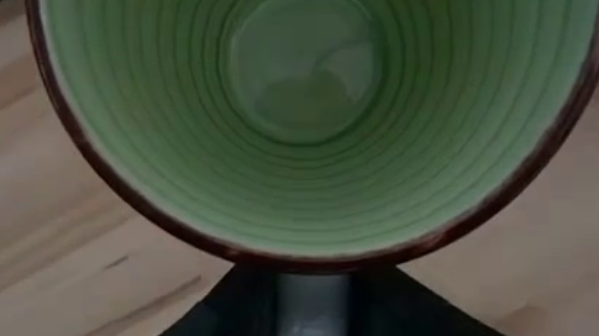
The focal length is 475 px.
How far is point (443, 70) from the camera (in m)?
0.102
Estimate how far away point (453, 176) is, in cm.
8.2
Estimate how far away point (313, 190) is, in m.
0.100
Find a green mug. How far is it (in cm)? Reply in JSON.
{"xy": [311, 67], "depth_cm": 13.5}
